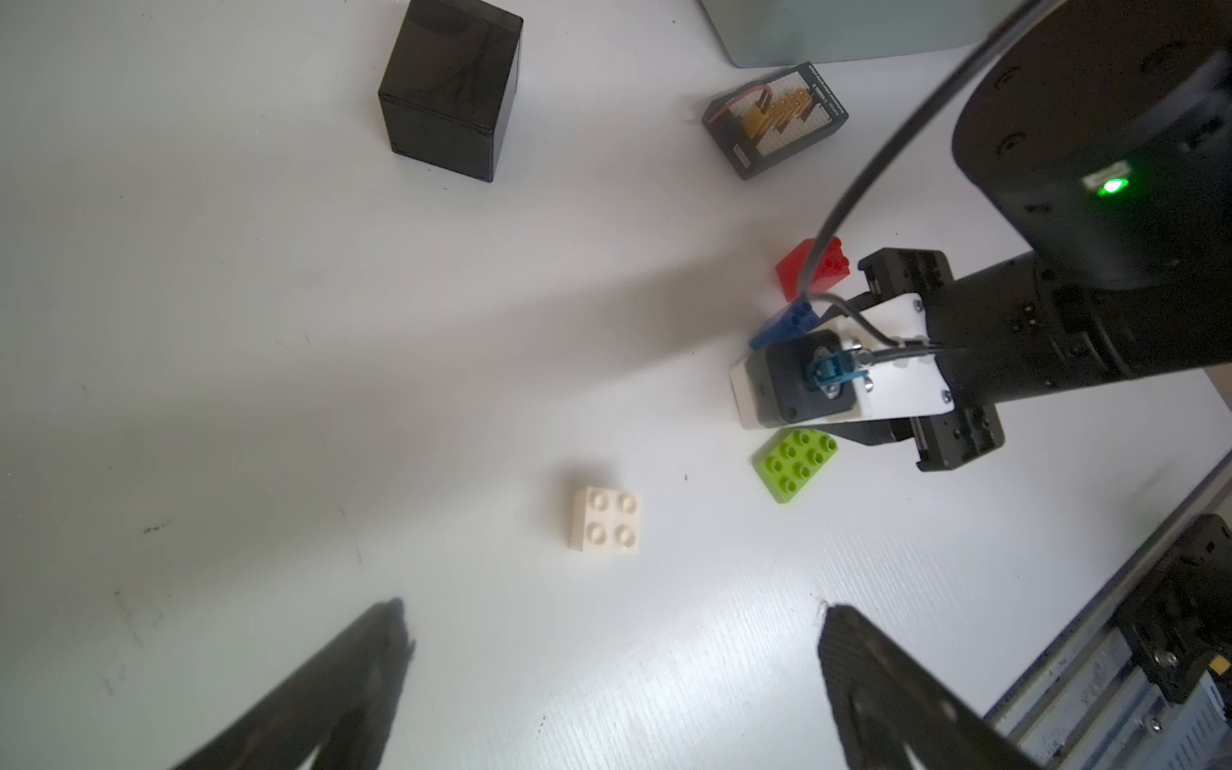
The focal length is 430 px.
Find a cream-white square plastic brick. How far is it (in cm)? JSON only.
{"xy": [605, 511], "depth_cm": 22.9}
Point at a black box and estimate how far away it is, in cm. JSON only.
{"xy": [451, 73], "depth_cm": 26.8}
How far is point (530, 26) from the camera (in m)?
0.357
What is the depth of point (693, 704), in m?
0.252
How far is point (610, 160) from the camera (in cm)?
34.2
